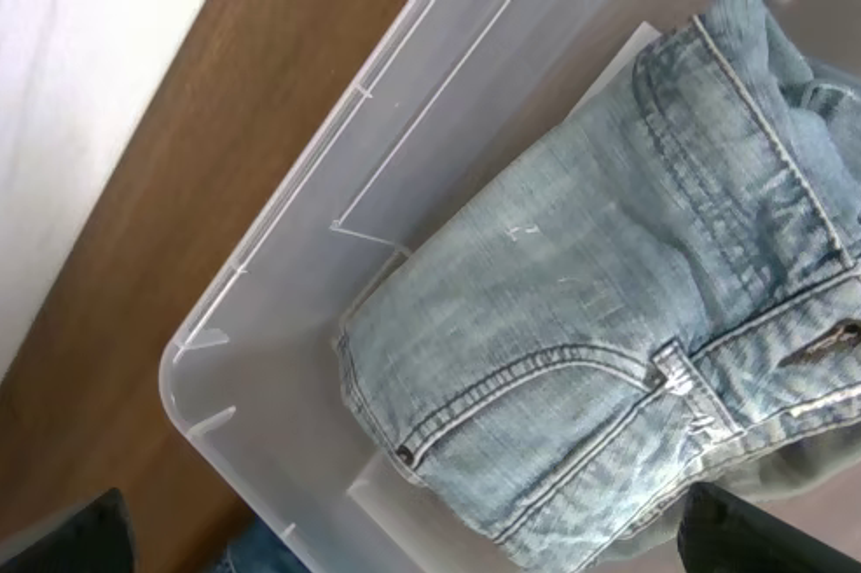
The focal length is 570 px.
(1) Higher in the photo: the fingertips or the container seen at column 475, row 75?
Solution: the container seen at column 475, row 75
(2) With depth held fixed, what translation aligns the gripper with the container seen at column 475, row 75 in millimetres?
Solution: 33 right; 56 up
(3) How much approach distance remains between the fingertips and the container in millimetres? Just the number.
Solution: 224
